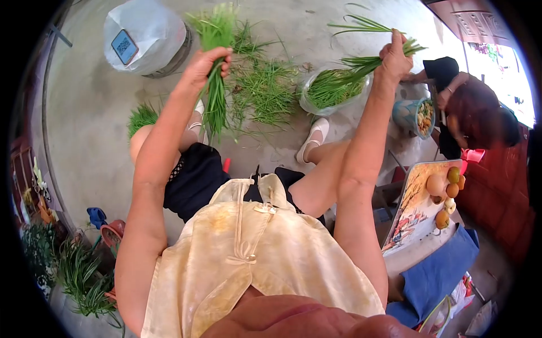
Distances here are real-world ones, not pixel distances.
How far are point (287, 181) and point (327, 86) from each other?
45.1 cm

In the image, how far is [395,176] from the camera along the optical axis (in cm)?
105.4

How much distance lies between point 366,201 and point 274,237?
0.180 m

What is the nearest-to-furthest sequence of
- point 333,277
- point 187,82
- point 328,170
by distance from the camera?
point 333,277 → point 187,82 → point 328,170

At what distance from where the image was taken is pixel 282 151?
86.4 cm

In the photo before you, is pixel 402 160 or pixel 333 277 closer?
pixel 333 277

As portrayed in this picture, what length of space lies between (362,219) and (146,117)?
3.029ft

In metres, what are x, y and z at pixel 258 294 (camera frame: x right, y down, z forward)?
(-0.018, 0.150, 0.161)

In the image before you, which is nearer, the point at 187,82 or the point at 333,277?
the point at 333,277

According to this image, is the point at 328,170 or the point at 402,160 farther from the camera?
the point at 402,160

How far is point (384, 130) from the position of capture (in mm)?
288

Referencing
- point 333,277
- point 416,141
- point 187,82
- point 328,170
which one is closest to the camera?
point 333,277

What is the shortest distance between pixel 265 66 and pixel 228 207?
0.660m

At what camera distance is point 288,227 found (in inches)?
11.13

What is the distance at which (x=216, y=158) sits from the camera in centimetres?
54.2

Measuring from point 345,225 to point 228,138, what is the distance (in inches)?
27.10

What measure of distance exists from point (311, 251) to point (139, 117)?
89.6 cm

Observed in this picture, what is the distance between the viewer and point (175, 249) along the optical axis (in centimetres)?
19.3

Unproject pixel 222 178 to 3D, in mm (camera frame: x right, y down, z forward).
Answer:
(-154, 40, 507)

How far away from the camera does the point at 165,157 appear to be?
0.287m

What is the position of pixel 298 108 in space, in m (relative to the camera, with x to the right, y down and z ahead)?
(0.120, -0.272, 0.796)

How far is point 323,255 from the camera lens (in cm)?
22.4

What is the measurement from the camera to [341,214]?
29.6cm
